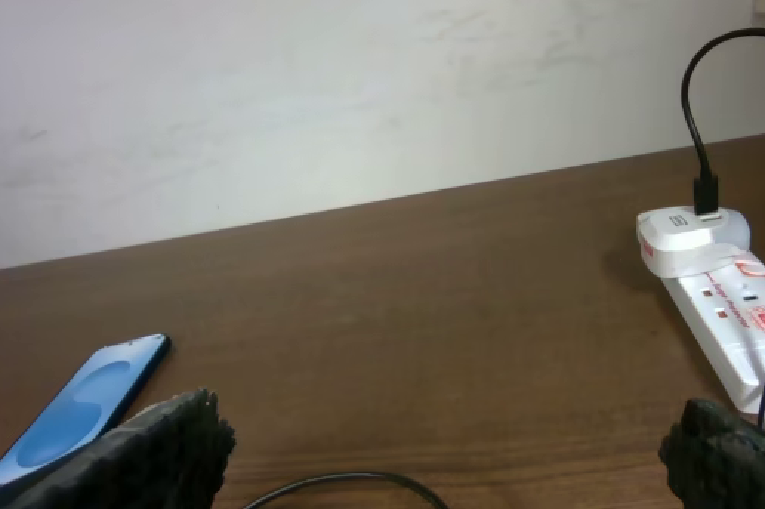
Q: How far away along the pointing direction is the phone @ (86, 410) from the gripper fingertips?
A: 0.211 m
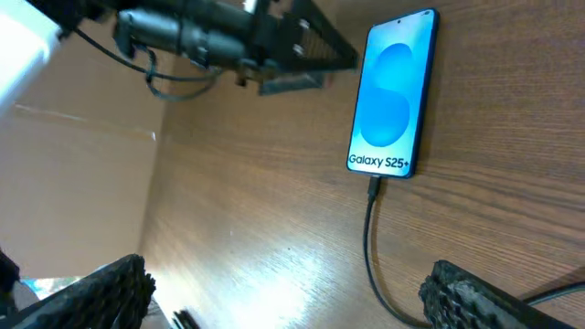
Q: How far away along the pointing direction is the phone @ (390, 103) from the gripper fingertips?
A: 0.216 m
